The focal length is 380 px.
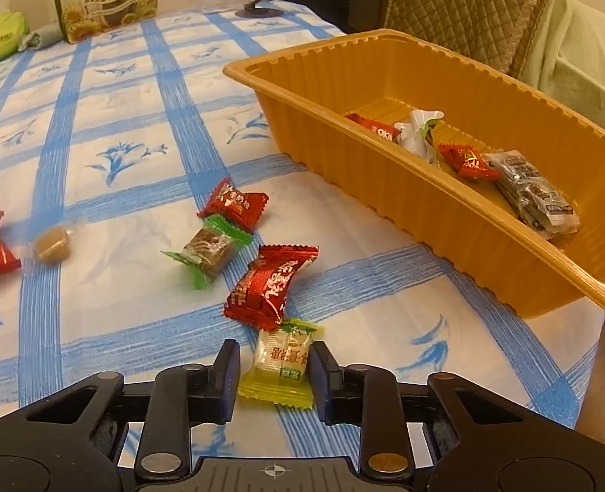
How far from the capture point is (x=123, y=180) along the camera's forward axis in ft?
0.825

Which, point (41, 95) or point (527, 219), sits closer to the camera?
point (527, 219)

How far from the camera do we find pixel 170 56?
43.3 cm

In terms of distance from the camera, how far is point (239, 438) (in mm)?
142

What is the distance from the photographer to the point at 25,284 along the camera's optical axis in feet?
0.604

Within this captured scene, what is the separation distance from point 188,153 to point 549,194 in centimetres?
26.6

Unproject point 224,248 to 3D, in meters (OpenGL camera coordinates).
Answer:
(-0.040, -0.001, -0.196)

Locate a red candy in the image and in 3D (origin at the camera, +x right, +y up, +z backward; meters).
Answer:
[269,286], at (-0.015, -0.018, -0.174)

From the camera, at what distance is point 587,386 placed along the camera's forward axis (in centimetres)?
16.4

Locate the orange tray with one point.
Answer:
[378,189]

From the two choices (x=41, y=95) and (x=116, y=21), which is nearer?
(x=41, y=95)

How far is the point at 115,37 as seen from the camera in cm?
52.5

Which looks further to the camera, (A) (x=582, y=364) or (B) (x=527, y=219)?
(B) (x=527, y=219)

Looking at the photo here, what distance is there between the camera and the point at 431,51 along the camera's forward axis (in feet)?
1.040

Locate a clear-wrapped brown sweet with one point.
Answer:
(52, 243)

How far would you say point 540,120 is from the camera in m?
0.271

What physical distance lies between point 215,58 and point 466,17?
61.5 centimetres

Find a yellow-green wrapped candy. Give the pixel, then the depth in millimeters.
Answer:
(283, 357), 142 millimeters

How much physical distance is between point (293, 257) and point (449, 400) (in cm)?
12.5

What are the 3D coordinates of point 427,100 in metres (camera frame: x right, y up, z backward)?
(0.120, 0.139, -0.339)

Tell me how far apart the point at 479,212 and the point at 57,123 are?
1.219ft
